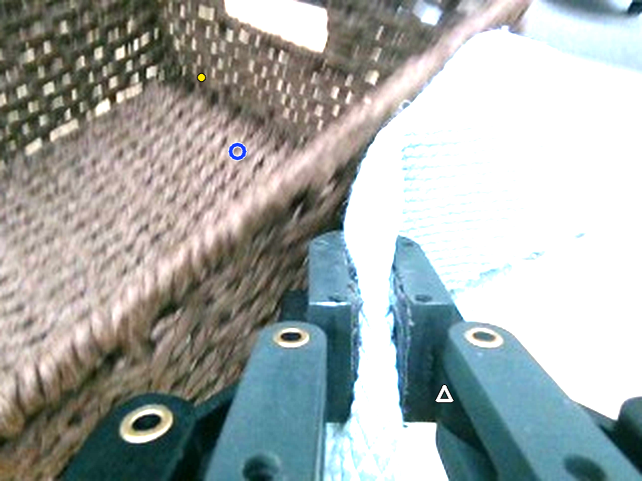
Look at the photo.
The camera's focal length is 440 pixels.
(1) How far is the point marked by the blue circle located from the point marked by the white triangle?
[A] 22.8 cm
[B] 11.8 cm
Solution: A
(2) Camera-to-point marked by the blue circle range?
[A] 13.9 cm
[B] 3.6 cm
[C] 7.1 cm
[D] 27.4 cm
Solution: D
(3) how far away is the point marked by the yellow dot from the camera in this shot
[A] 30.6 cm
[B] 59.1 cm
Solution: A
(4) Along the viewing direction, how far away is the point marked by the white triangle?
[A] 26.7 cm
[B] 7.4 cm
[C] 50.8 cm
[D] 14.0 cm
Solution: B
